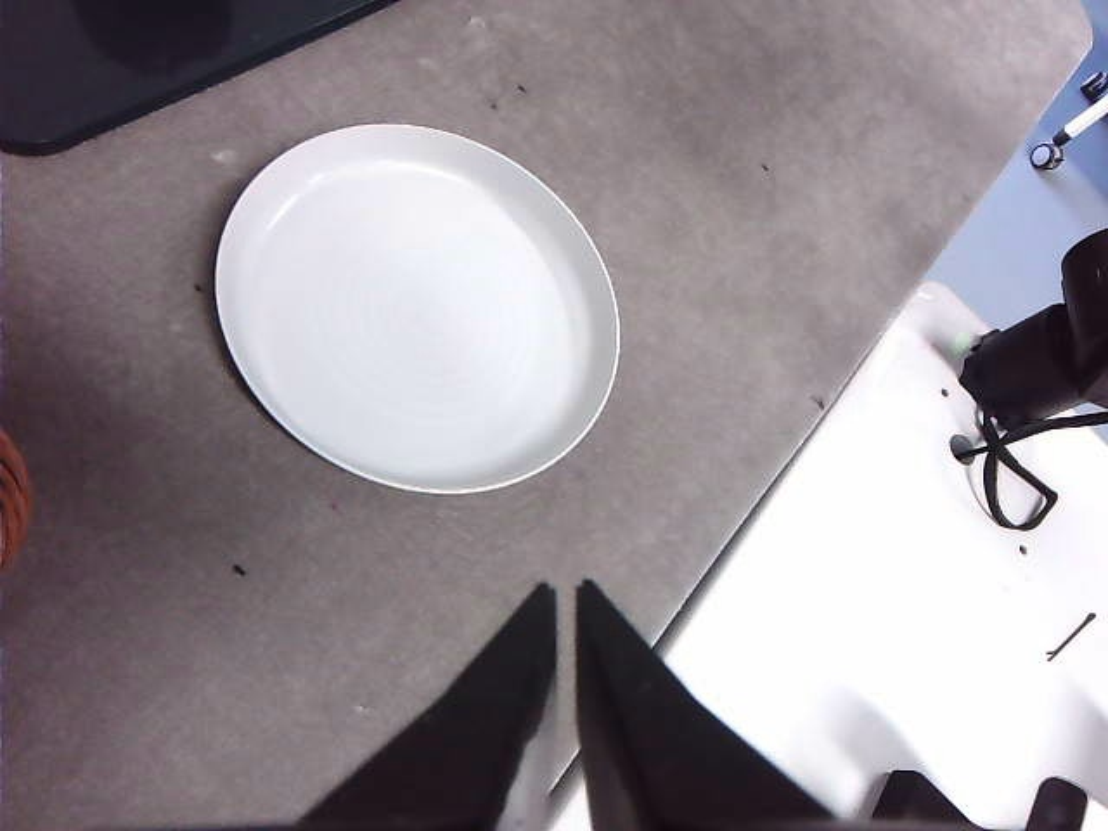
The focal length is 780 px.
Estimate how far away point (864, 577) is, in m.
0.430
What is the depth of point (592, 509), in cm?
38.0
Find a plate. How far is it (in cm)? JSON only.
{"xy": [418, 302], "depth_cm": 37.6}
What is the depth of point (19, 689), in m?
0.269
